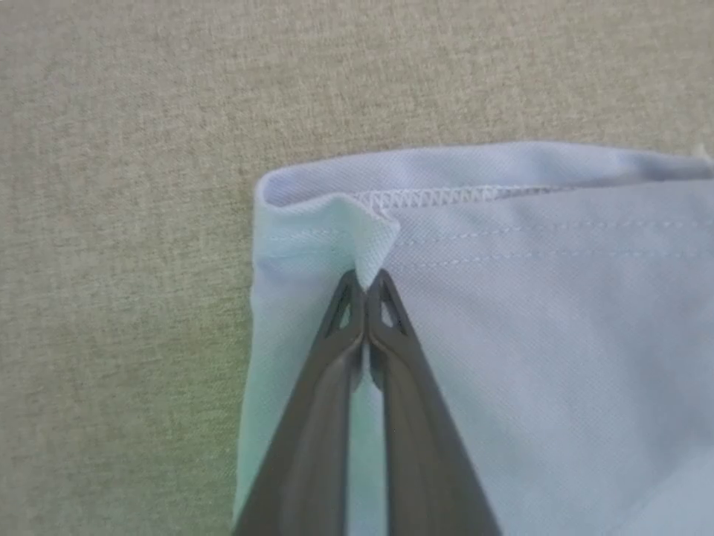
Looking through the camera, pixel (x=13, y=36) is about 10.4 centimeters away.
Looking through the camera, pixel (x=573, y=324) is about 10.7 centimeters away.
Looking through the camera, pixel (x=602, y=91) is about 10.6 centimeters away.
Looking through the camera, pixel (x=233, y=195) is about 10.5 centimeters away.
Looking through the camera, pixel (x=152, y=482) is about 10.3 centimeters away.
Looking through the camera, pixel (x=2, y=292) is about 10.2 centimeters away.
